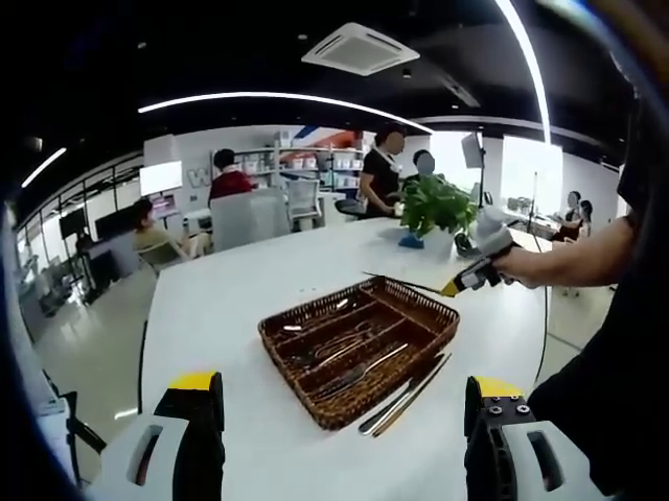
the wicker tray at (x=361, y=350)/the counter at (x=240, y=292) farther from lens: the counter
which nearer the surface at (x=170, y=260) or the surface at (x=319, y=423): the surface at (x=319, y=423)
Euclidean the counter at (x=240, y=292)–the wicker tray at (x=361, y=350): 425 millimetres
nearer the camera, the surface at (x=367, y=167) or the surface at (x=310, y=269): the surface at (x=310, y=269)
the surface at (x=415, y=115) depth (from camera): 4273 millimetres
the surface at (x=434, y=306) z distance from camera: 476 millimetres
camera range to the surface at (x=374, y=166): 1456 millimetres
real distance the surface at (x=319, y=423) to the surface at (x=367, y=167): 1575 millimetres
